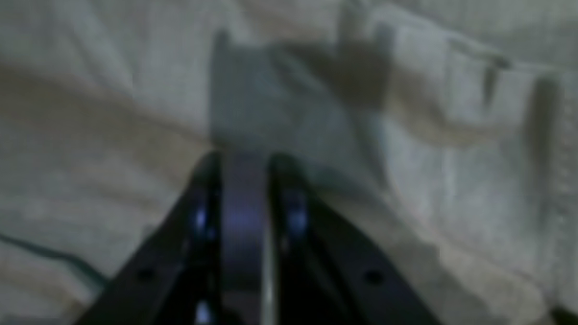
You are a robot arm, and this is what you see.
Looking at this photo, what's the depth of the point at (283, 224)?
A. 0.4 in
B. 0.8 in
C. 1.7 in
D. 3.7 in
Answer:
D
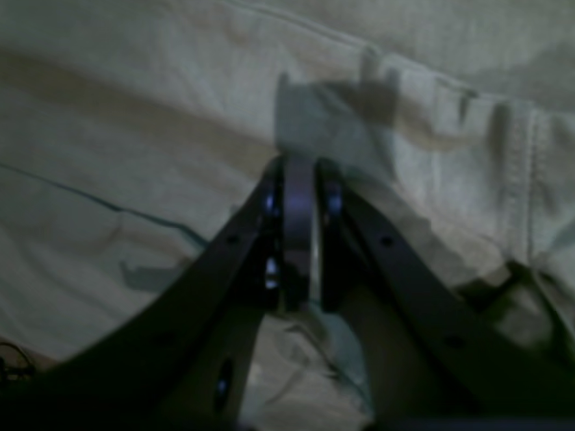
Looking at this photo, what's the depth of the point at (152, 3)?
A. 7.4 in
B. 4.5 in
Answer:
B
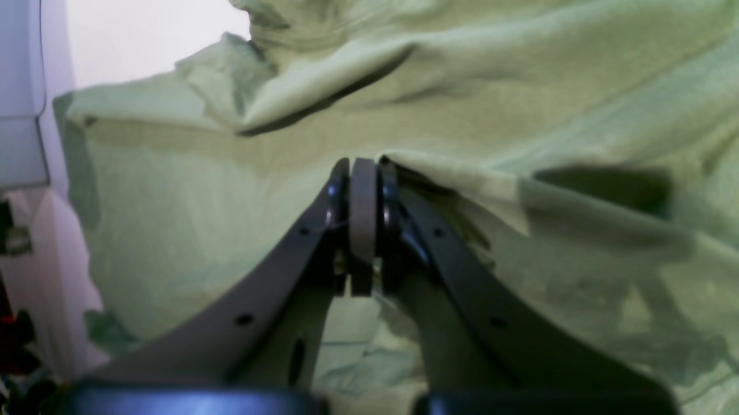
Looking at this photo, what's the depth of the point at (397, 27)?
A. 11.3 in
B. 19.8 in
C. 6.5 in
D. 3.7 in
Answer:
C
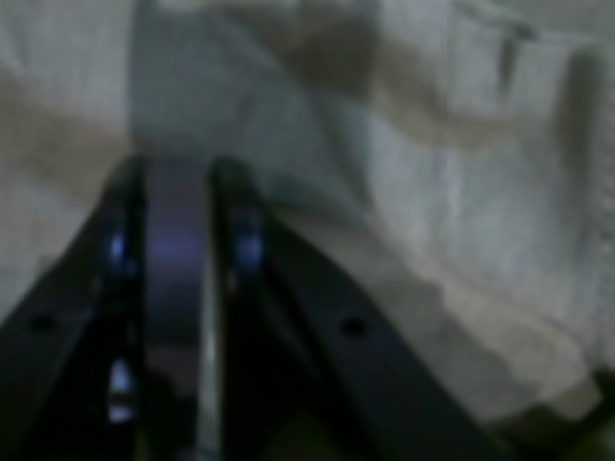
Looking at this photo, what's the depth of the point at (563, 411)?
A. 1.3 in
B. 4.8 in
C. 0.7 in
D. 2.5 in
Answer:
B
